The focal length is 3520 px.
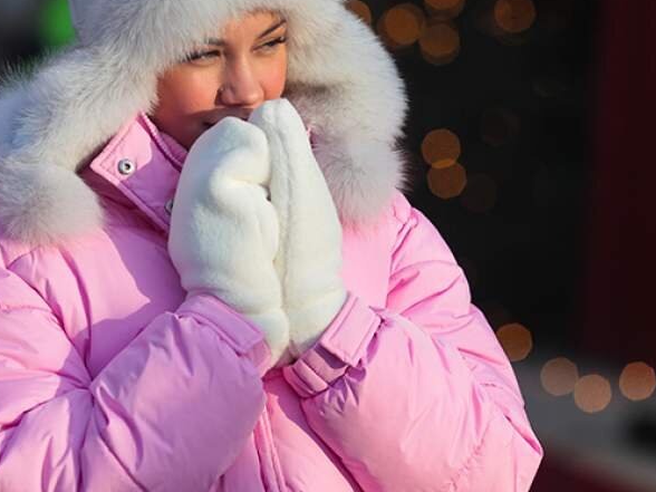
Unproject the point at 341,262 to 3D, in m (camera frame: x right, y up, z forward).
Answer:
(0.02, -0.02, 4.72)

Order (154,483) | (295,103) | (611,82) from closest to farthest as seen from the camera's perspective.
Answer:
(154,483), (295,103), (611,82)

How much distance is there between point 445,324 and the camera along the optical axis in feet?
16.4

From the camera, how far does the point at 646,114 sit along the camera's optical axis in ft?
45.1

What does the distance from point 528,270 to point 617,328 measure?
108 cm

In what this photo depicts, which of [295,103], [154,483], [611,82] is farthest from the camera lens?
[611,82]

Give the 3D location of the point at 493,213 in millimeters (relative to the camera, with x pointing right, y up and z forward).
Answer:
(712, 139, 15148)

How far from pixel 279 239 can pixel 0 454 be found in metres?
0.48

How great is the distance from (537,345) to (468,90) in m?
1.17

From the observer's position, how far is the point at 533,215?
15.1 metres

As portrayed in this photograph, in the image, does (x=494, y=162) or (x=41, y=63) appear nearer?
(x=41, y=63)

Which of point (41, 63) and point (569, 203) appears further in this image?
point (569, 203)

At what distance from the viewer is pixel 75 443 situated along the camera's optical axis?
175 inches

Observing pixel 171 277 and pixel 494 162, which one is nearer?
pixel 171 277

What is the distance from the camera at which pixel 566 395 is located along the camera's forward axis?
527 inches

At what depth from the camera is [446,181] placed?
49.8 feet

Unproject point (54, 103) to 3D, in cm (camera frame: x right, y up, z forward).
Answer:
(-39, 20, 497)

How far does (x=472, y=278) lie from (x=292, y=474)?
10.4 m

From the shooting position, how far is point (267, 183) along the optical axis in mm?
4682

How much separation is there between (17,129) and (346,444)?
0.75 m

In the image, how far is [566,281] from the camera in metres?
14.9

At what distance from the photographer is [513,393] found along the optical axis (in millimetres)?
4980

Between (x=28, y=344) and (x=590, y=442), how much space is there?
23.3 feet
